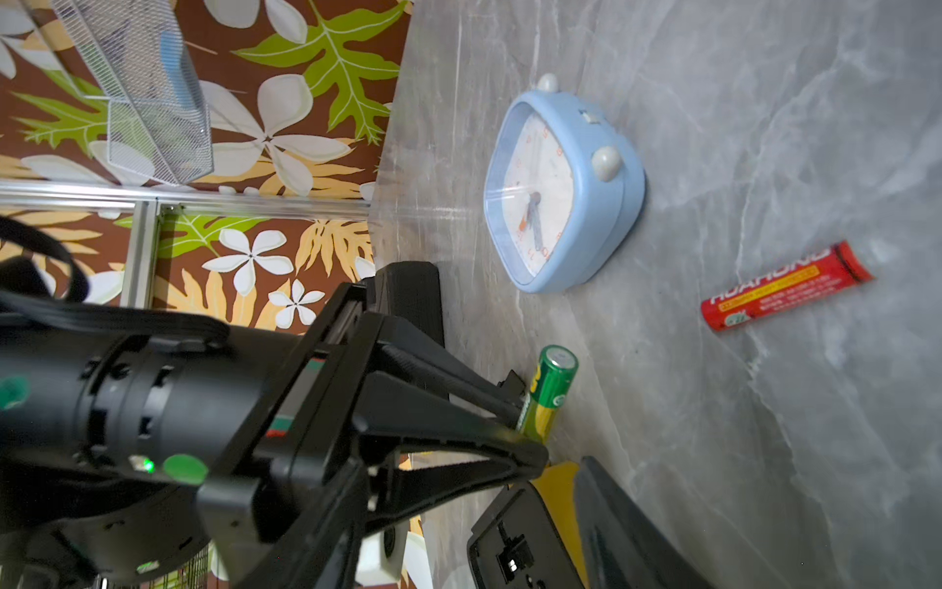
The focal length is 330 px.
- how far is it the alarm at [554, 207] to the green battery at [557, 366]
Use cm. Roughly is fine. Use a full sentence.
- The Euclidean distance from the alarm at [554, 207] to the green battery at [557, 366] measures 9 cm.
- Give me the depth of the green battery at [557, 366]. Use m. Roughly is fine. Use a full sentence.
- Along the camera's viewing axis, the green battery at [557, 366] is 0.12 m out.
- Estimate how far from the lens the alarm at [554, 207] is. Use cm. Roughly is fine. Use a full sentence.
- From the viewpoint of this photo, the alarm at [554, 207] is 18 cm away.
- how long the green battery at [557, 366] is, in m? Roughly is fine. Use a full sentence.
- Based on the photo, the length of the green battery at [557, 366] is estimated at 0.04 m.
